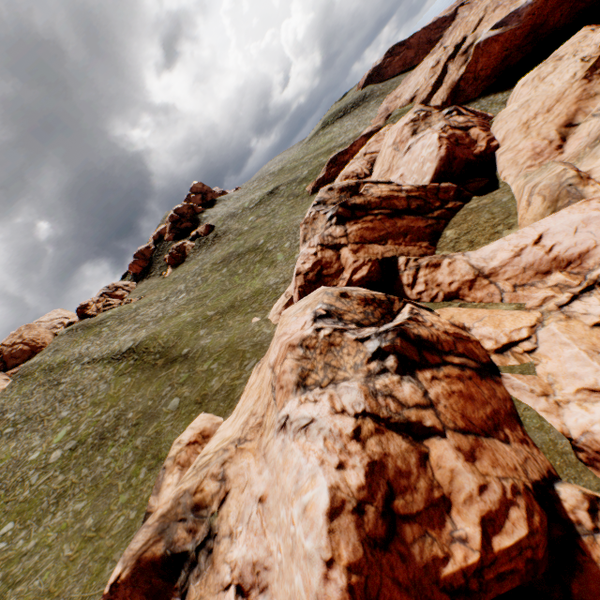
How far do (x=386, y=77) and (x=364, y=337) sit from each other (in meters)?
89.2

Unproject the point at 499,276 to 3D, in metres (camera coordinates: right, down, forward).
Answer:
(11.46, -1.37, 17.25)

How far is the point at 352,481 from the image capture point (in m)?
8.86

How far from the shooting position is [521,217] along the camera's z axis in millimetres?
19672

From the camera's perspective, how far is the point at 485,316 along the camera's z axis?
1633 centimetres

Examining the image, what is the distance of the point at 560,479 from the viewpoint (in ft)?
34.3

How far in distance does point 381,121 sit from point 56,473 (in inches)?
2620

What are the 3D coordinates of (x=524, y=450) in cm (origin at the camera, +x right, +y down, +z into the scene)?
(813, 545, 1086)

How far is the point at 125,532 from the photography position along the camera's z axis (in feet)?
61.5

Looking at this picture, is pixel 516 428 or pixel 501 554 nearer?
pixel 501 554

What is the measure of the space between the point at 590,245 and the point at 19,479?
4562 centimetres

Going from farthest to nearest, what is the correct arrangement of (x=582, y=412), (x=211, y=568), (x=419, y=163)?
(x=419, y=163), (x=211, y=568), (x=582, y=412)

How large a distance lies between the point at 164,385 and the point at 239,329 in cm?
882

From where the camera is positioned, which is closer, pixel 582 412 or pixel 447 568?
pixel 447 568

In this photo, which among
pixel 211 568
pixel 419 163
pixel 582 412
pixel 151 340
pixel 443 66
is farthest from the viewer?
pixel 443 66

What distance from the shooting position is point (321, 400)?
11844 millimetres

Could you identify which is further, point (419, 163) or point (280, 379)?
point (419, 163)

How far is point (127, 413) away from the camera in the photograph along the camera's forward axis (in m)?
28.4

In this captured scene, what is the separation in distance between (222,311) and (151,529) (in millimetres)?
22317

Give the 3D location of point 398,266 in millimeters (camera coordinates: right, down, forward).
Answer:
(7227, -2432, 21922)

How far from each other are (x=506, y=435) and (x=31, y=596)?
27474mm

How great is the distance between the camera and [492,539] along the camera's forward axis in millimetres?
8258

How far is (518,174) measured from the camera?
2323 cm
